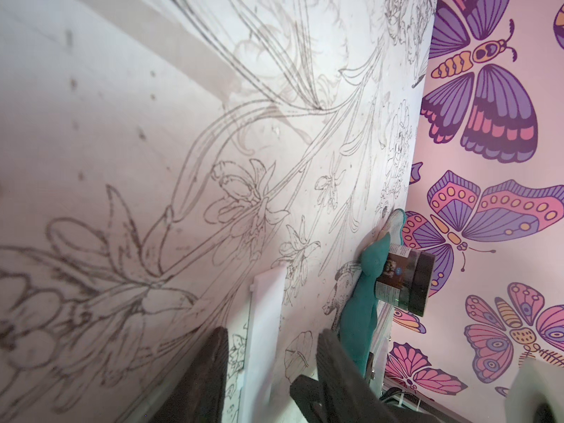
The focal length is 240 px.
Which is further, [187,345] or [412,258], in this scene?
[412,258]

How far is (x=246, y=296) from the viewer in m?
0.105

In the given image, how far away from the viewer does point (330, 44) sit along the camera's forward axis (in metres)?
0.126

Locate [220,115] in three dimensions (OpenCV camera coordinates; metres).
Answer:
(-0.020, -0.030, 0.077)

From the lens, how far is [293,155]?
0.379ft

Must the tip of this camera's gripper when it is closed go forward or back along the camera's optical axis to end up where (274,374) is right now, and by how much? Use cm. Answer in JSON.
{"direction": "forward", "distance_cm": 4.6}

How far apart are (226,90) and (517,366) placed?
2.088ft

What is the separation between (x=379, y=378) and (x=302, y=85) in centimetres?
65.1

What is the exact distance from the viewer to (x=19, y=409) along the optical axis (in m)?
0.049

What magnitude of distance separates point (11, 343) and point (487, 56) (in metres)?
0.533

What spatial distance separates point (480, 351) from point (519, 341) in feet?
0.215

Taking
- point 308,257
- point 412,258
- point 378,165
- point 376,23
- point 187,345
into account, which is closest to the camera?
point 187,345

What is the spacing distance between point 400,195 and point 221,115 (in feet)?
1.211

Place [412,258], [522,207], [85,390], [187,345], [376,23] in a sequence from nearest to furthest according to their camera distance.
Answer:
[85,390]
[187,345]
[376,23]
[412,258]
[522,207]

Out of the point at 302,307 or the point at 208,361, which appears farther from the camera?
the point at 302,307

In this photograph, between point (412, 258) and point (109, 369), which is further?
point (412, 258)

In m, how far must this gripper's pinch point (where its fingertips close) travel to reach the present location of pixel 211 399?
0.029

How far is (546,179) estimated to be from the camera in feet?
1.179

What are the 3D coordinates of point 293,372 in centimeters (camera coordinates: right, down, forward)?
(0.8, 10.3, 16.4)

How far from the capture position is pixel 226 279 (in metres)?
0.093

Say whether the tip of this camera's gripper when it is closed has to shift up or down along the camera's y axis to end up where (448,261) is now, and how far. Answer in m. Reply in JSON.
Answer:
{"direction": "down", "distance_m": 0.039}

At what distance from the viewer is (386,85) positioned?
0.220m

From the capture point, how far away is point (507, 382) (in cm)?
45.6

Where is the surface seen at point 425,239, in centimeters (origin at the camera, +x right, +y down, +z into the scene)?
(28.0, 5.1, 47.6)

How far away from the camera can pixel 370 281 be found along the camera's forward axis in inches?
10.15

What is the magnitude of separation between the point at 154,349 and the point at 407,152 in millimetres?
393

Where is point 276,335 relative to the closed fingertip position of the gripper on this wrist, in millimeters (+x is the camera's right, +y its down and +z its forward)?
(0, 16, 39)
